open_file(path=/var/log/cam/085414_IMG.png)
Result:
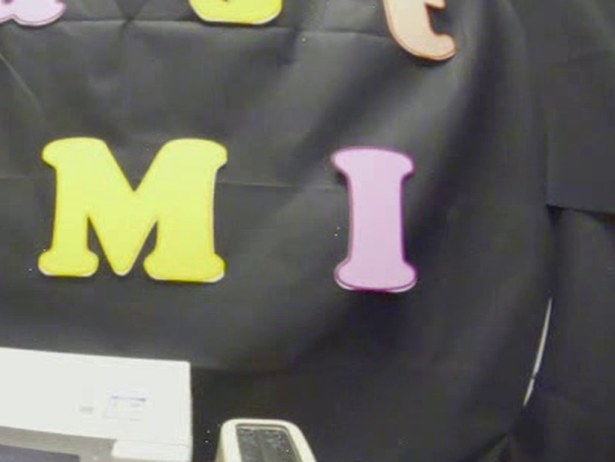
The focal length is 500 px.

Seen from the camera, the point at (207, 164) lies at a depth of 94.2 cm.
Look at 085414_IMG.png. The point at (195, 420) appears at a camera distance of 90.1 cm.
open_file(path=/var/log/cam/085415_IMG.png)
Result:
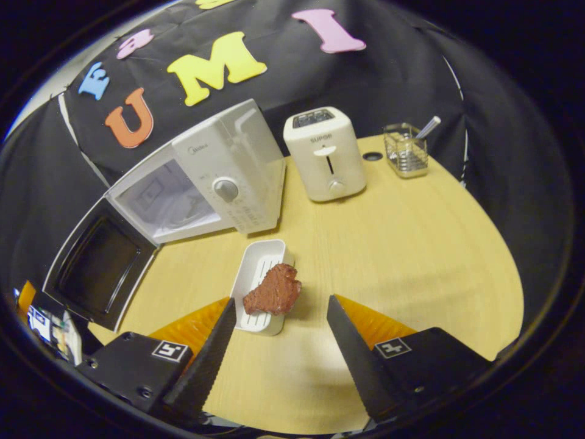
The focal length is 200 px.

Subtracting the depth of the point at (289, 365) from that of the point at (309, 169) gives 16.9 cm.
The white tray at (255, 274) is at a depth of 30.7 cm.
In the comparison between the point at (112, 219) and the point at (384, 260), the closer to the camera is the point at (384, 260).
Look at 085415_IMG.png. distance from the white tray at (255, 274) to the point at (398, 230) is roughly 25.7 cm
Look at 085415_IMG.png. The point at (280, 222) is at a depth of 41.2 cm.
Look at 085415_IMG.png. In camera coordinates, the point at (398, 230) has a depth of 29.8 cm.
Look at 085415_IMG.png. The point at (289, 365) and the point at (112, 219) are 52.8 cm apart.
